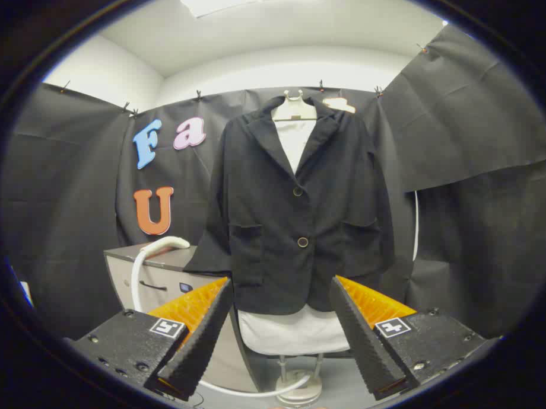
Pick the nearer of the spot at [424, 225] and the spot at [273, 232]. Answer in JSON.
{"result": "spot at [273, 232]"}

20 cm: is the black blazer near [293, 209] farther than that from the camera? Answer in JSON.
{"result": true}

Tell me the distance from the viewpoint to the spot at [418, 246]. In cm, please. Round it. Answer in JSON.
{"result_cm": 76}

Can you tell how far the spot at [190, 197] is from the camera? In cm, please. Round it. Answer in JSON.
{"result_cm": 92}

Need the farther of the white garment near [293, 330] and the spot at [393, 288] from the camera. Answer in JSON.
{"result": "spot at [393, 288]"}

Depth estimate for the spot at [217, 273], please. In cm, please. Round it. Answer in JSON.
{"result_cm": 40}

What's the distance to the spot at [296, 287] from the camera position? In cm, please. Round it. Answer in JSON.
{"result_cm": 37}

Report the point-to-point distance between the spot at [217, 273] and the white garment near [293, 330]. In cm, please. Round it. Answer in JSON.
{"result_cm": 24}

